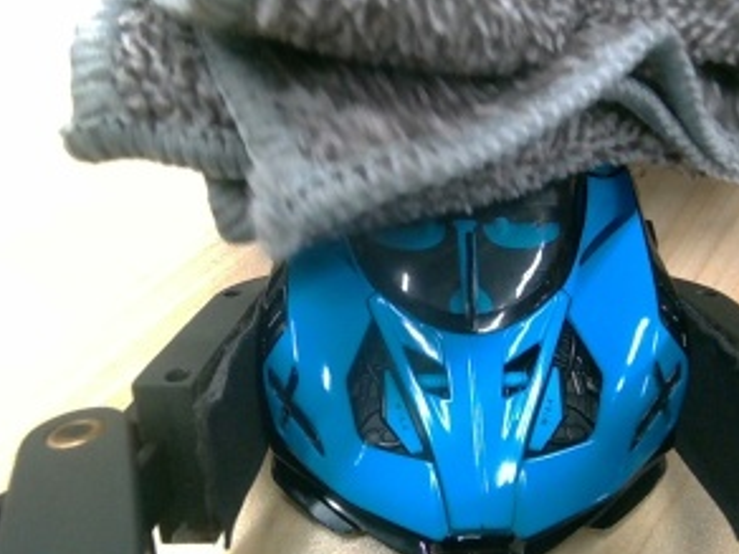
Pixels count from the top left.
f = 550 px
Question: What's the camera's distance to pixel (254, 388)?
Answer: Looks like 7.9 cm.

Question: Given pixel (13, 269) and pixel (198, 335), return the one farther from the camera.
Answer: Pixel (13, 269) is farther.

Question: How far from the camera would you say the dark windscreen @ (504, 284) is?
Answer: It's about 8.0 cm away.

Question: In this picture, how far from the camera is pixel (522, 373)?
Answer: Roughly 7.5 cm from the viewpoint.

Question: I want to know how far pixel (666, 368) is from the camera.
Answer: Its depth is about 7.4 cm.

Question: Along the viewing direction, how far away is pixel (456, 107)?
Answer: Depth: 6.5 cm.

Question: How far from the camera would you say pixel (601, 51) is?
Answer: Looks like 6.8 cm.

